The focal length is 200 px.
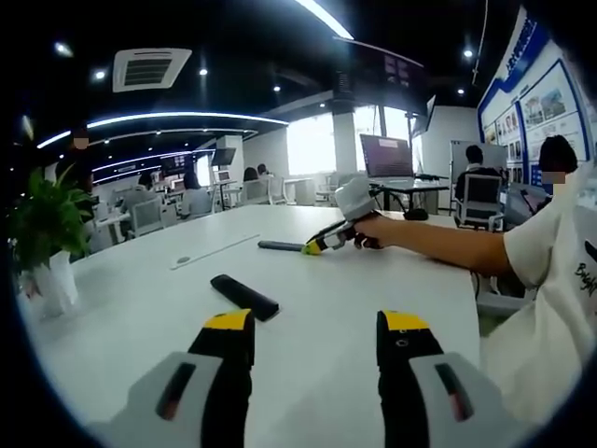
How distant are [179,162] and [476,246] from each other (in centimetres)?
369.7

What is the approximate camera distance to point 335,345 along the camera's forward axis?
188 mm

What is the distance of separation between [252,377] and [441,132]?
16.064ft

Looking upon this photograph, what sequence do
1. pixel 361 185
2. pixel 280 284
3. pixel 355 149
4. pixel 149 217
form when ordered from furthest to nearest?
1. pixel 355 149
2. pixel 149 217
3. pixel 361 185
4. pixel 280 284

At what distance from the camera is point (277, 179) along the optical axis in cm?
362.0

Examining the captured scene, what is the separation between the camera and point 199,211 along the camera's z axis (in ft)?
7.63

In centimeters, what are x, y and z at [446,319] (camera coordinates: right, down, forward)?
(17.3, 11.9, 18.9)

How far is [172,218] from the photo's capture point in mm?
2412

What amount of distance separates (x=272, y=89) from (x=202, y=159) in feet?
12.62

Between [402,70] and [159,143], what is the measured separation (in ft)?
22.29

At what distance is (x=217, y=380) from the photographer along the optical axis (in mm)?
50

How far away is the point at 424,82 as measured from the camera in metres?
0.78

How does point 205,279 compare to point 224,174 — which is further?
point 224,174

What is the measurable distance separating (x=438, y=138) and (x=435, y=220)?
4144mm

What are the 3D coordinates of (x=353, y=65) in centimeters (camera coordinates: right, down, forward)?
(19.3, -75.8, 67.9)

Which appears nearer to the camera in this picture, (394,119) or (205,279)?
(205,279)

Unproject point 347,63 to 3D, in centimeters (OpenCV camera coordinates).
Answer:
(16.6, -76.0, 67.2)

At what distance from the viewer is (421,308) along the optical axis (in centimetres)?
22.3

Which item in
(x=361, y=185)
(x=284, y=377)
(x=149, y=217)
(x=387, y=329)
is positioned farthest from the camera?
(x=149, y=217)

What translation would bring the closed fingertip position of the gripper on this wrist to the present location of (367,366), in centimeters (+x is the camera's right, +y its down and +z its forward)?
(5.7, 8.8, 3.0)

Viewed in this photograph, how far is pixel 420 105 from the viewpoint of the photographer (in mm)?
832

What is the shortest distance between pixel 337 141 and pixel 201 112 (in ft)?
11.23

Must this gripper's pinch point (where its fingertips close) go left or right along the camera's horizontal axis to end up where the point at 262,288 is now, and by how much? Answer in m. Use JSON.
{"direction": "left", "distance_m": 0.080}

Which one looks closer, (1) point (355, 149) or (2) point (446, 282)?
(2) point (446, 282)

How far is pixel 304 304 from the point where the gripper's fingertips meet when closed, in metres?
0.15

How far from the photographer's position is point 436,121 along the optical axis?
331.5 centimetres

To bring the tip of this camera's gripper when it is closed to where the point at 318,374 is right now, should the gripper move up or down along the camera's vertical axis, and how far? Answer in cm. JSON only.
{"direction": "down", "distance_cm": 9.2}
